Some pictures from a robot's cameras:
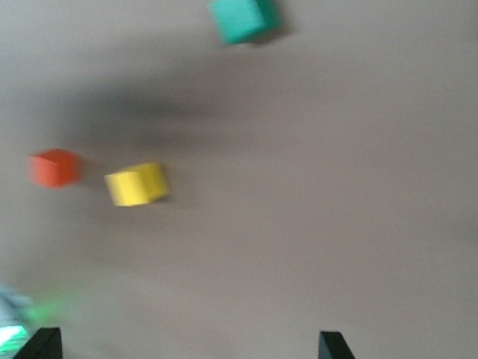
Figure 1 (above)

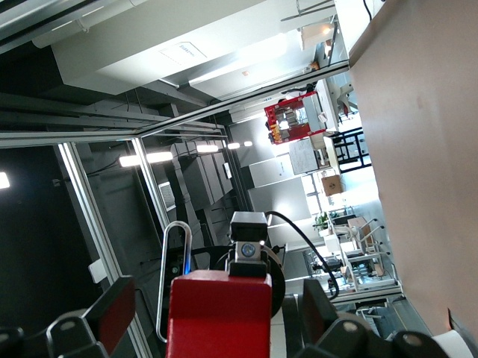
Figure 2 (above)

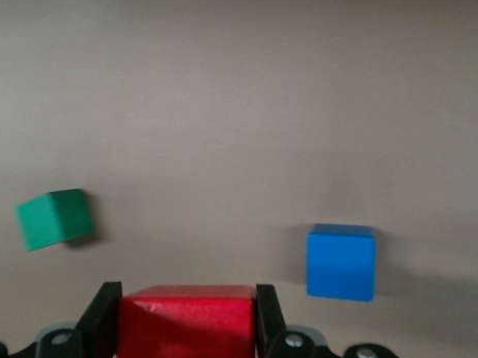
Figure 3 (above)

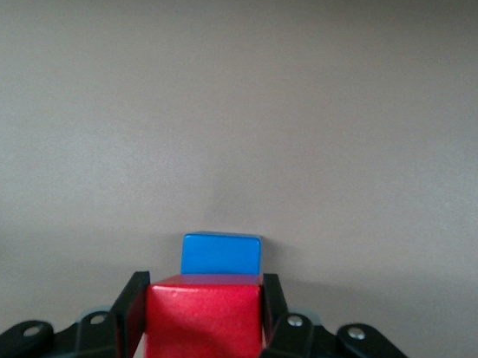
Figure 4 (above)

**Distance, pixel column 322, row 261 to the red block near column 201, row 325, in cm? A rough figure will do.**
13 cm

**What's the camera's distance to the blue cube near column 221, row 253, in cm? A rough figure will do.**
21 cm

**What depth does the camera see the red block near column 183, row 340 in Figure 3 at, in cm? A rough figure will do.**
15 cm

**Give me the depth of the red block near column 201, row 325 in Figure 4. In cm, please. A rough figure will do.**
15 cm

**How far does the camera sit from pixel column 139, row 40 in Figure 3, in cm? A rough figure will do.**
40 cm

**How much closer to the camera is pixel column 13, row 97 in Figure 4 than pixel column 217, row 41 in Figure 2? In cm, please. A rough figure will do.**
278 cm

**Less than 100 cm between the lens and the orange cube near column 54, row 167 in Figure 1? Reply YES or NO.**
YES

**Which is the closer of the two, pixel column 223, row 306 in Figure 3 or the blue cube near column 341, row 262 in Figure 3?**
pixel column 223, row 306 in Figure 3

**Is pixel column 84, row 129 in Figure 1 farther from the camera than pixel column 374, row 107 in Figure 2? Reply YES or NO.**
NO

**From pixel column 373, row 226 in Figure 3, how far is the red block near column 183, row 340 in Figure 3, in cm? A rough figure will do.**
24 cm

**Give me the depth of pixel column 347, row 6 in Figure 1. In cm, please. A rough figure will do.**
46 cm

